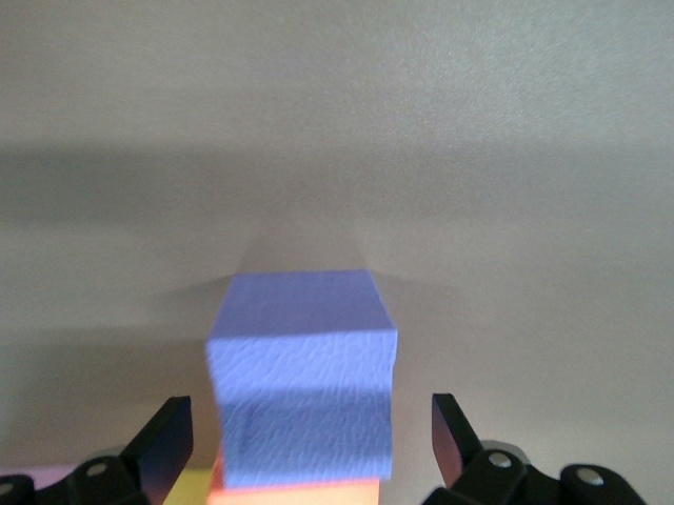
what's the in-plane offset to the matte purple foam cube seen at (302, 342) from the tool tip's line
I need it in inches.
0.0 to the left, 1.5 up
